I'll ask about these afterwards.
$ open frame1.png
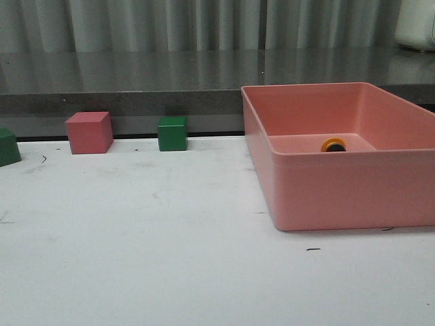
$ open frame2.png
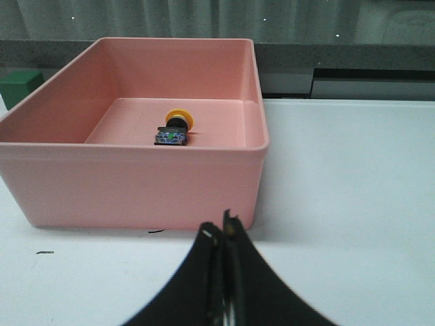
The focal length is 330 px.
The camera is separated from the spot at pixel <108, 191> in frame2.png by 29 cm.
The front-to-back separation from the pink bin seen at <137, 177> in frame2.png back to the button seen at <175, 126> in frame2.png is 15 cm.
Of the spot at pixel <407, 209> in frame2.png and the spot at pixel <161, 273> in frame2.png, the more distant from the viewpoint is the spot at pixel <407, 209> in frame2.png.
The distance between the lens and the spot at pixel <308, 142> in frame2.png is 46 cm.
